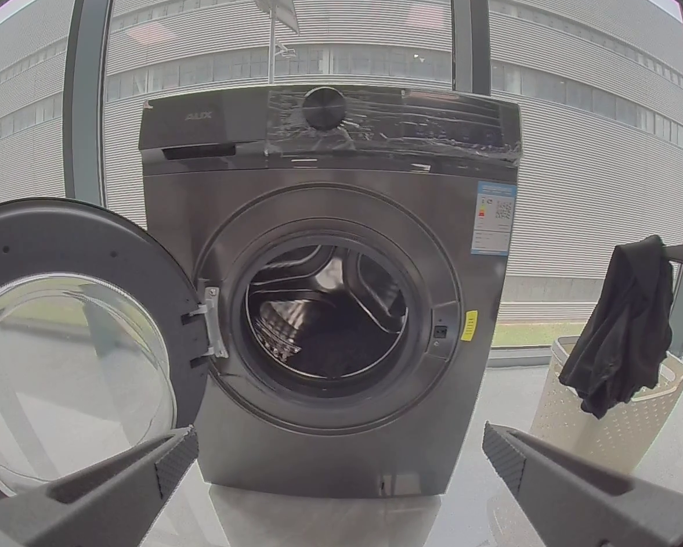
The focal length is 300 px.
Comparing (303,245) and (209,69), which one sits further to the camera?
(209,69)

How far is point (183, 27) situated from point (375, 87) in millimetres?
1037

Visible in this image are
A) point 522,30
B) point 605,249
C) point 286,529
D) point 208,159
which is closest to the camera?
point 208,159

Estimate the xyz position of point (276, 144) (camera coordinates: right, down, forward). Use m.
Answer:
(-0.090, -0.180, 0.396)

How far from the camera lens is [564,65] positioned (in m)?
0.84

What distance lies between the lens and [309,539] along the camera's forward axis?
508 millimetres

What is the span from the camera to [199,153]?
0.40m

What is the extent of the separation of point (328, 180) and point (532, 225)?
38.10 inches

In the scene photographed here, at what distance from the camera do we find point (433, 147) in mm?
391

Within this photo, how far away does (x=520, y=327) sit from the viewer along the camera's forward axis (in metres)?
1.18

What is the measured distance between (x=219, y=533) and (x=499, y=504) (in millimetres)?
660

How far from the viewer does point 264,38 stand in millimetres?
877

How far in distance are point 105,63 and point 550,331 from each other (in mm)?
2228

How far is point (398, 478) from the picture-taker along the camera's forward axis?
0.58 meters

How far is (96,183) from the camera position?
1.00 meters

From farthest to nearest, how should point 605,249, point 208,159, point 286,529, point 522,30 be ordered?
point 605,249 → point 522,30 → point 286,529 → point 208,159

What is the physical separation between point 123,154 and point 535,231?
1.62 meters

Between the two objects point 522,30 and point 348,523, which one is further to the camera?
point 522,30

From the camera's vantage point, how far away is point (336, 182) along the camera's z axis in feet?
1.36

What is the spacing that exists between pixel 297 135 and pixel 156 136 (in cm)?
21.9

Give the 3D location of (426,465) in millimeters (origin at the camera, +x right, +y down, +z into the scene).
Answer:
(185, 415, 571)

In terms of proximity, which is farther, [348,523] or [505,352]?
[505,352]

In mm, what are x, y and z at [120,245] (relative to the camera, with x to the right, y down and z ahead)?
(-274, -36, 323)
